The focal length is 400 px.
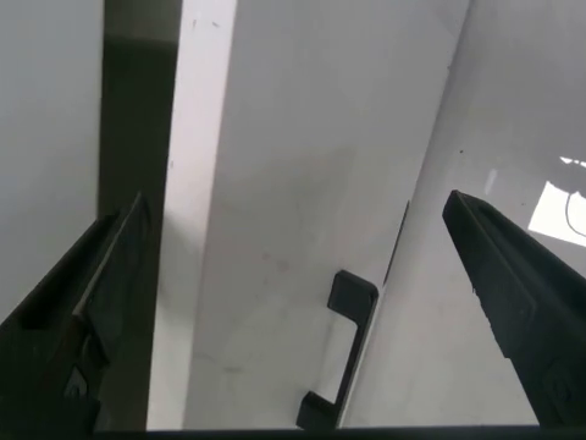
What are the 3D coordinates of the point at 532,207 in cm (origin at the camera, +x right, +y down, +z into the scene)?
(32.4, -1.7, 56.6)

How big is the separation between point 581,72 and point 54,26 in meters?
0.60

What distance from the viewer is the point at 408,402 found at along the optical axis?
0.70 meters

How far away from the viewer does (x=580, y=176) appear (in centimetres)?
53.2

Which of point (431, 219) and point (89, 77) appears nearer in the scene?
point (89, 77)

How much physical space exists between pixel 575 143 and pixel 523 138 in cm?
5.9

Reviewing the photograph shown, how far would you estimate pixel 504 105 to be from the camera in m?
0.57

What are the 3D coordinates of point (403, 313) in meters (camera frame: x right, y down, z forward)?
(0.183, 0.156, 0.684)

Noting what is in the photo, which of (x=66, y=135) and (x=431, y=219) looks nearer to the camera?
(x=66, y=135)

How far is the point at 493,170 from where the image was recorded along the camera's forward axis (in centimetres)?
58.6

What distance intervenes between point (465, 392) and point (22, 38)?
717mm

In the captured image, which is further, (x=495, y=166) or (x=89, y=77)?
(x=495, y=166)

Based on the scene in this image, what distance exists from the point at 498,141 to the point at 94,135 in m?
0.56

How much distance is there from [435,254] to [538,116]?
235 millimetres

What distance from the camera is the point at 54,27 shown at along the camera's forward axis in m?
0.13

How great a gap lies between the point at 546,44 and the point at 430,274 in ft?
1.14

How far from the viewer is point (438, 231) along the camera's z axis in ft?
2.09

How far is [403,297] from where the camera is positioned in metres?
0.68

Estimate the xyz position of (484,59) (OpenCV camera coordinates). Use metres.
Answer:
(0.262, -0.221, 0.573)

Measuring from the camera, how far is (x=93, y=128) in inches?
5.81

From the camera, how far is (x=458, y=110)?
59.9 centimetres
